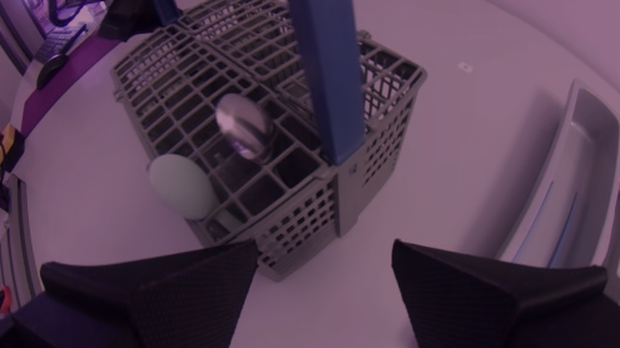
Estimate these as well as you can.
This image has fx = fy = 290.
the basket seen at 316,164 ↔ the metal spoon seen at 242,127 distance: 4 centimetres
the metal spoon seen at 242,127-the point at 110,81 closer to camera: the metal spoon seen at 242,127
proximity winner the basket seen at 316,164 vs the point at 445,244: the basket seen at 316,164
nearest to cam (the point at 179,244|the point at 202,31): the point at 202,31
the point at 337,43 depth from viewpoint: 8 centimetres
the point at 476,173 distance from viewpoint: 24 centimetres
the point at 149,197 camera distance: 27 centimetres
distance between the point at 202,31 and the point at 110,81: 34 centimetres
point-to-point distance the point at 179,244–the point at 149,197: 7 centimetres
